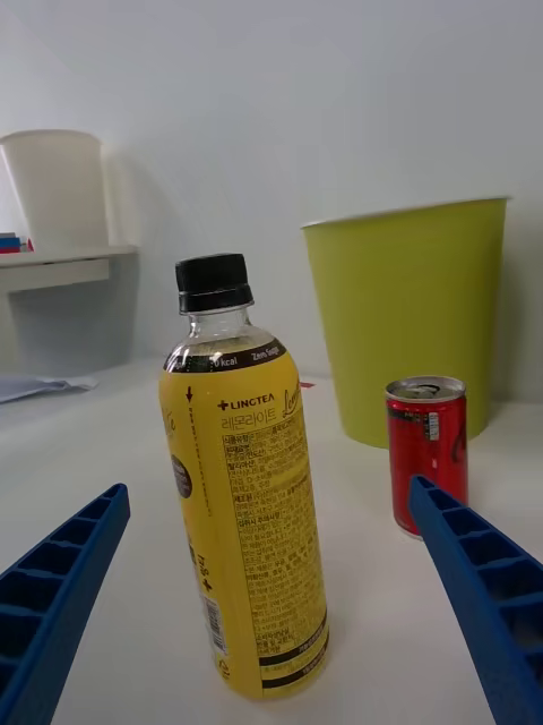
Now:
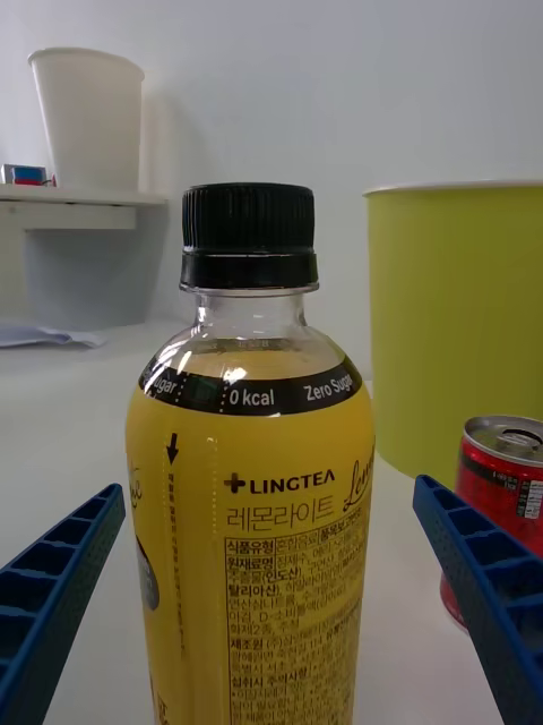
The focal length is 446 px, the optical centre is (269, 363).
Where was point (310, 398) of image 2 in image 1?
[255, 359]
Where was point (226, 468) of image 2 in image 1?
[217, 398]
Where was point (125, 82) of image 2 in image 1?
[84, 151]
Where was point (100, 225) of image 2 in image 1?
[77, 280]
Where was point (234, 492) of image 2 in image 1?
[223, 409]
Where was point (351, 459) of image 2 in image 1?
[282, 388]
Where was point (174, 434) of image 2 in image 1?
[189, 386]
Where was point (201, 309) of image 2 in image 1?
[193, 323]
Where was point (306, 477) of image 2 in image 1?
[258, 398]
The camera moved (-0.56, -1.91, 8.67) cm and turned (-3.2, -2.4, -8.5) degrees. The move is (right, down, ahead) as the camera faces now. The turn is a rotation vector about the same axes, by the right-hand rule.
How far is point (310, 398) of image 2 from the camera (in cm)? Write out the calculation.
Same point in image 1: (255, 359)
Lens distortion: small
With the camera's turn undone = (255, 359) rotated by (3.2, 2.4, 8.5) degrees = (276, 333)
Parallax in y = 333 - 398 = -65 px
Pixels from centre = 333 - 363 = -30 px
Depth = (focal length · move down - pixels from centre · move ahead) / parallax = (446 · (-1.91) - (-30) · 8.67) / (-65) = (-851.86 - (-260.1)) / (-65) = -591.76 / (-65) = 9.1 cm
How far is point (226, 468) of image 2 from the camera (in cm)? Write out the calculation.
Same point in image 1: (217, 398)
Lens distortion: small
With the camera's turn undone = (217, 398) rotated by (3.2, 2.4, 8.5) degrees = (233, 366)
Parallax in y = 366 - 468 = -102 px
Pixels from centre = 366 - 363 = 3 px
Depth = (focal length · move down - pixels from centre · move ahead) / parallax = (446 · (-1.91) - 3 · 8.67) / (-102) = (-851.86 - 26.01) / (-102) = -877.87 / (-102) = 8.6 cm
